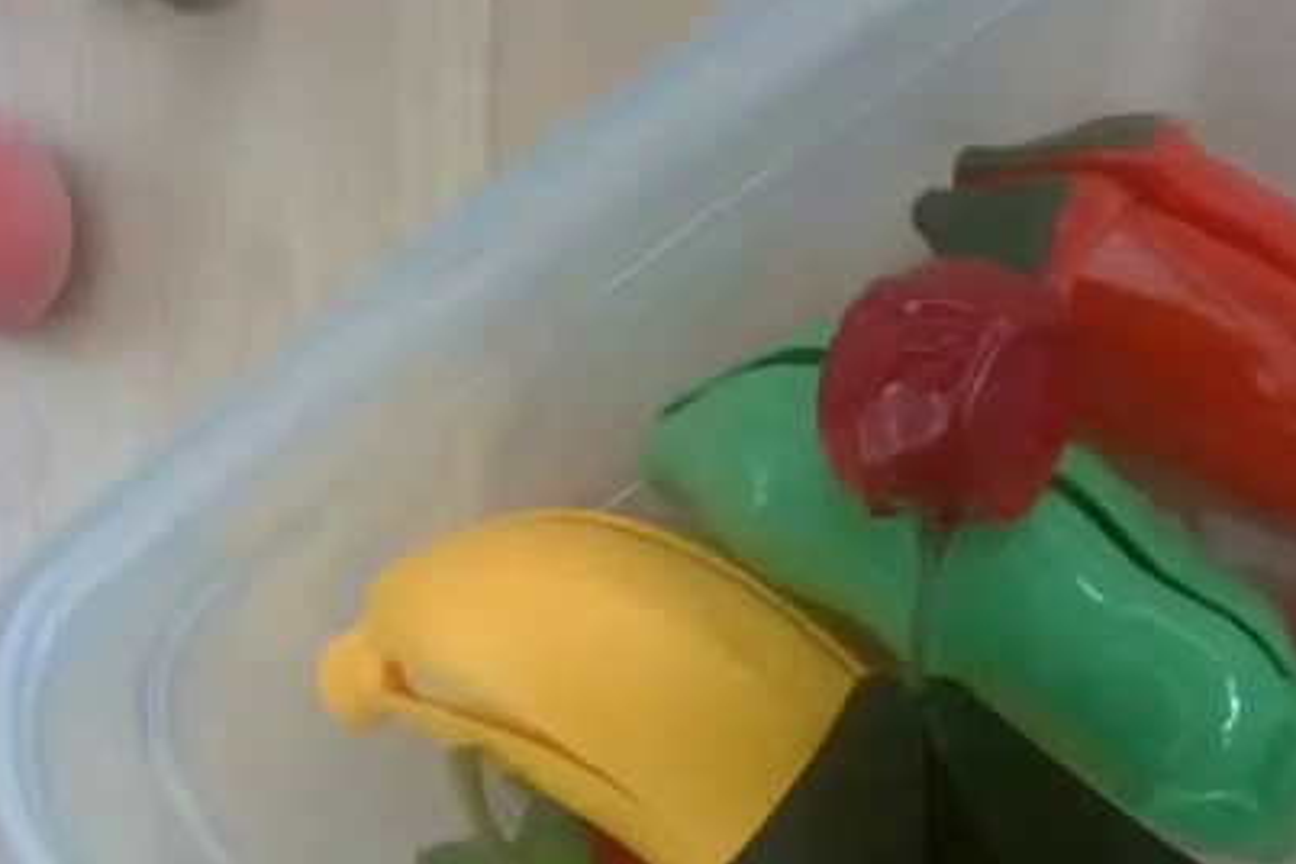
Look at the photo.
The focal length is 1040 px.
How wide is the red cherry at (946, 372) where the fingers would close on it, in millimetres?
Approximately 23 mm.
How far from the camera would you say the red pepper at (1278, 378) is, in millimetres?
It's roughly 108 mm from the lens.
